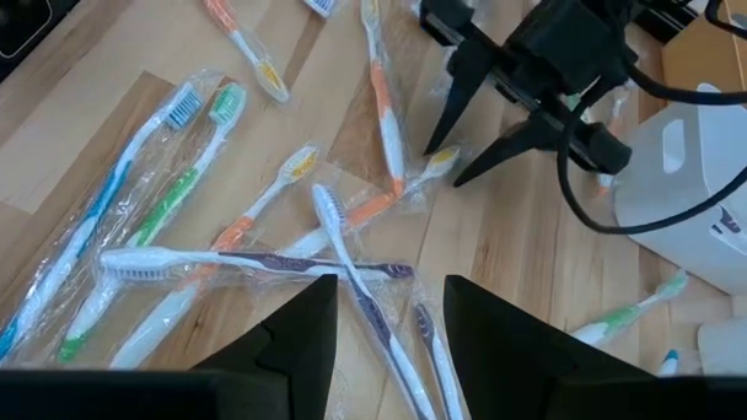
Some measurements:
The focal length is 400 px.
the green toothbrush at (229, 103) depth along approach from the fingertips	17 centimeters
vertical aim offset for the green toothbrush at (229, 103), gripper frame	Up 4 centimeters
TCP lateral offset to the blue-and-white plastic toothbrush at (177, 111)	Left 12 centimeters
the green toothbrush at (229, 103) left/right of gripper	Left
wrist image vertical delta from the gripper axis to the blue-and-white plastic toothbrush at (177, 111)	Up 3 centimeters
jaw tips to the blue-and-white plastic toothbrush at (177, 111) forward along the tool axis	16 centimeters
